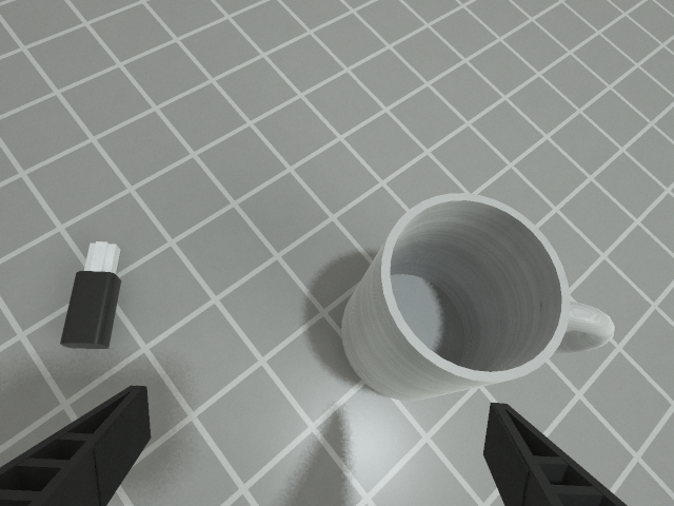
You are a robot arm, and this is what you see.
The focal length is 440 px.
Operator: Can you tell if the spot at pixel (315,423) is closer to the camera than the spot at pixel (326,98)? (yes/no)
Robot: Yes.
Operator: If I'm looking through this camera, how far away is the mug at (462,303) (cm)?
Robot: 22.0
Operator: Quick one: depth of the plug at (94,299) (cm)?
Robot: 19.4
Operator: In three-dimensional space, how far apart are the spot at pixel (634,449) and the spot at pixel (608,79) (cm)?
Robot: 24.6
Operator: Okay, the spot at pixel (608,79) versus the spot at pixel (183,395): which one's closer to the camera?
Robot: spot at pixel (183,395)
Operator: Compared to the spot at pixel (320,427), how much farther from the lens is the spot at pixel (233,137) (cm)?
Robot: 5.1
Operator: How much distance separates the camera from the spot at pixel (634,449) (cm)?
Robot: 21.7
